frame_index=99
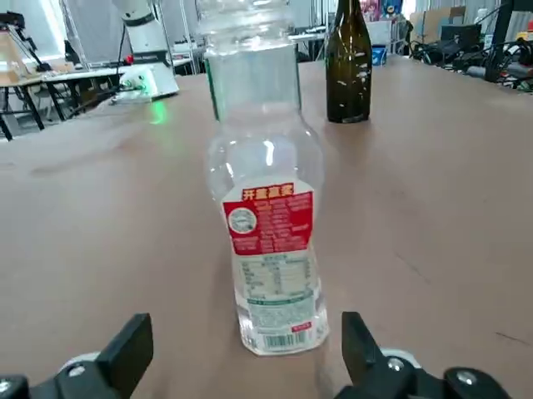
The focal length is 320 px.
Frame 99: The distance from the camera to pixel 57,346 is twenty-two centimetres.
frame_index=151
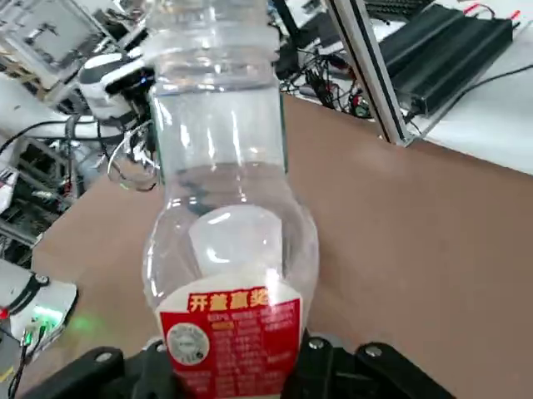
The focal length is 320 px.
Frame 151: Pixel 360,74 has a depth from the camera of fifty-nine centimetres.
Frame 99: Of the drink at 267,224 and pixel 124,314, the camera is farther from pixel 124,314.
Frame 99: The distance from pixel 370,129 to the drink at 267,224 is forty-nine centimetres.
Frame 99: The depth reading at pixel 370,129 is fifty-eight centimetres.
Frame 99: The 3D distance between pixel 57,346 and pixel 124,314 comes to five centimetres.
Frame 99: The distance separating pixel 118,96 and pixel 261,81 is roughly one hundred twelve centimetres.
